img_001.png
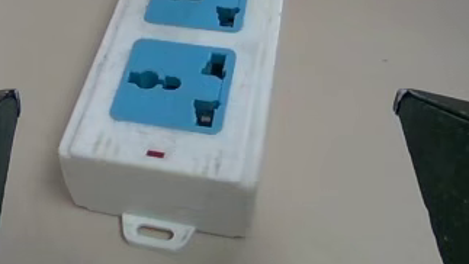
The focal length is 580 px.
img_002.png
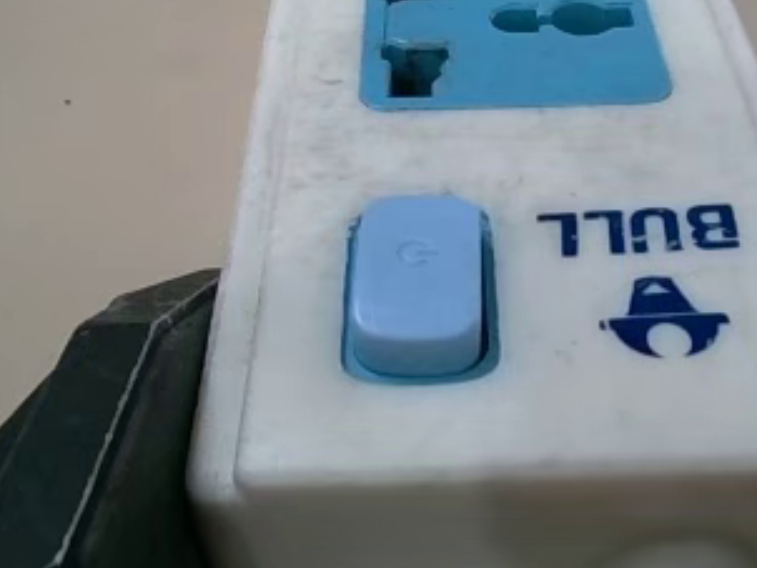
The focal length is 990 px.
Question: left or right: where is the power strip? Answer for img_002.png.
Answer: Right.

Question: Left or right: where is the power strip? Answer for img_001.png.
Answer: Left.

